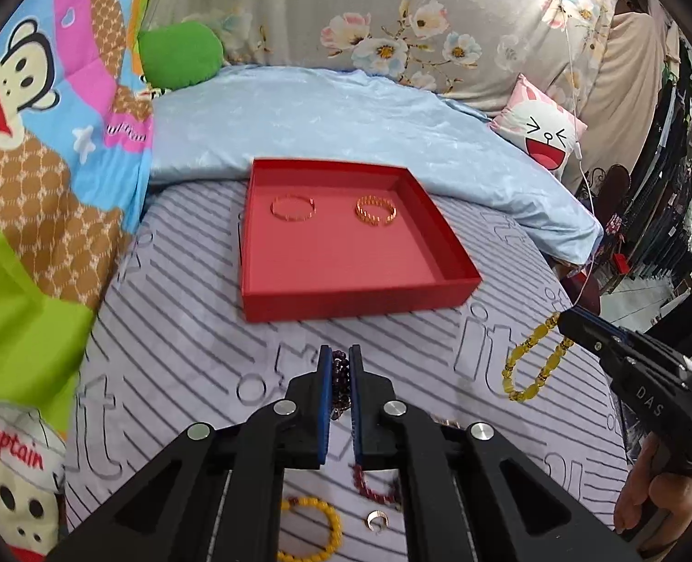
Give me the direct distance from the striped sheet at (179, 348) to the red tray at (358, 298). -> Best guess: 17.1 cm.
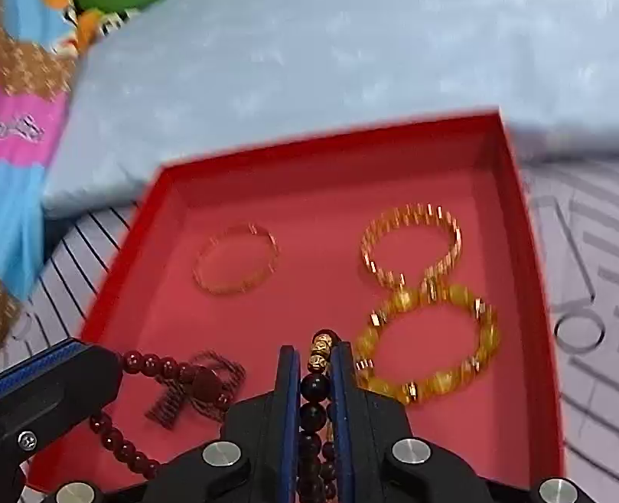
Give me the direct distance from pixel (421, 46) to pixel (160, 83). -> Best guess: 28.0 cm.
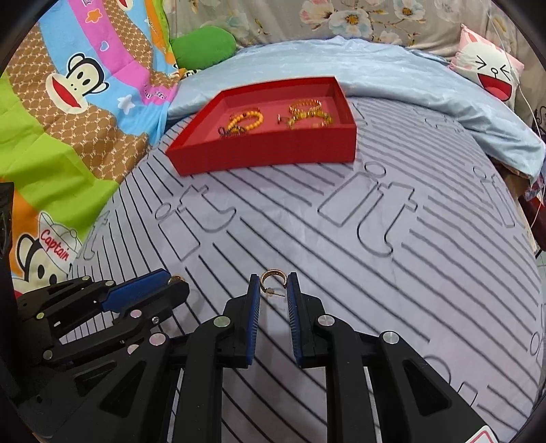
Give me the direct distance from pixel (371, 290) to pixel (380, 375). -> Best guess: 9.8 cm.
